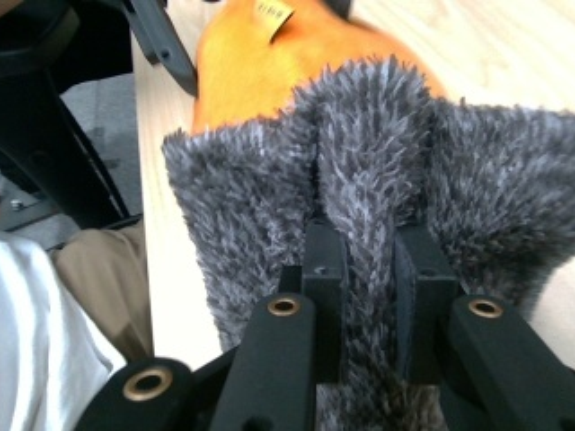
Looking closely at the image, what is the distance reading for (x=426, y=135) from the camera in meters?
0.085

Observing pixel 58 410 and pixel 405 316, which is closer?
pixel 405 316

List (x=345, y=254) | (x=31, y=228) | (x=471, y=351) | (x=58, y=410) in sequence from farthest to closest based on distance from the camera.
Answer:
(x=31, y=228)
(x=58, y=410)
(x=345, y=254)
(x=471, y=351)

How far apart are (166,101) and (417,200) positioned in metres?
0.279

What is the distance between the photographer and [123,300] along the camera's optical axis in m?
0.326

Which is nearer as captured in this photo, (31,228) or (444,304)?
(444,304)

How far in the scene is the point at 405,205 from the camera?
8.5cm

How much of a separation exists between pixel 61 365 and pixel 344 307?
10.69 inches

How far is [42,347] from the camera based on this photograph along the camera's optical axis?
11.06 inches

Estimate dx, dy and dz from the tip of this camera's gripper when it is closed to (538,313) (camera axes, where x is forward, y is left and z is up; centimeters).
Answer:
(5.2, -9.2, -3.7)

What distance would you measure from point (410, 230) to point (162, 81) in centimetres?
30.8

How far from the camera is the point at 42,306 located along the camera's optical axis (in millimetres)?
303

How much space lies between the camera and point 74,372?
0.915 ft

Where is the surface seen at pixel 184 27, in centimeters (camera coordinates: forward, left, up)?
(37.8, 9.7, 17.8)

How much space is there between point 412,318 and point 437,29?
28.2 centimetres

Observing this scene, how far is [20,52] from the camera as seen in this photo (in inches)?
12.47

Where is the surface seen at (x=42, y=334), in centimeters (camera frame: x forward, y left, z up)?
(28.6, 16.9, -8.3)

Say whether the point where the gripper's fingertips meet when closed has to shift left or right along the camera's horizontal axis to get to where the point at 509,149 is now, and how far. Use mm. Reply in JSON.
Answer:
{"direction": "right", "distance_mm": 30}

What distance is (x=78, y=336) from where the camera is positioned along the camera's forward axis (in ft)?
0.971

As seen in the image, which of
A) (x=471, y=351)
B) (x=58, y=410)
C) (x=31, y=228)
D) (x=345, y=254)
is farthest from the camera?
(x=31, y=228)

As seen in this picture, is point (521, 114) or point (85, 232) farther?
point (85, 232)

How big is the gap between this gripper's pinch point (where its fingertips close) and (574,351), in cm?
11.9

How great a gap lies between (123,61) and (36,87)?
3.388 ft

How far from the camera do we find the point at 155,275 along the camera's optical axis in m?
0.230

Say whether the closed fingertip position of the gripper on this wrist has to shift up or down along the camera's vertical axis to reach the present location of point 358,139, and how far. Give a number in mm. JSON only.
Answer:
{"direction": "up", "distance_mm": 23}

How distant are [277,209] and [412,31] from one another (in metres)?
0.265

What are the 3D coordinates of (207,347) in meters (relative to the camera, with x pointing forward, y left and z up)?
(0.198, 0.039, -0.066)
